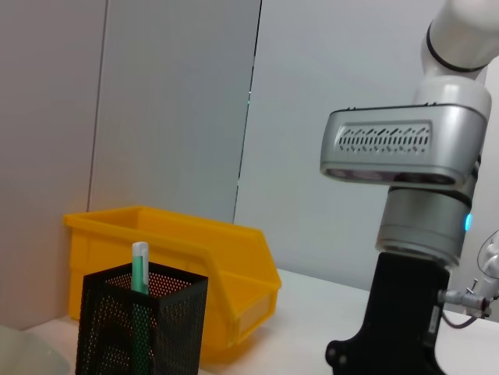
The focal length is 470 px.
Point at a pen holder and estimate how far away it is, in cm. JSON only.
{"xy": [134, 332], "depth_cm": 34.3}
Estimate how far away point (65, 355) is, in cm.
46.2
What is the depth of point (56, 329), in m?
0.516
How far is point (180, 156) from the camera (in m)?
0.719
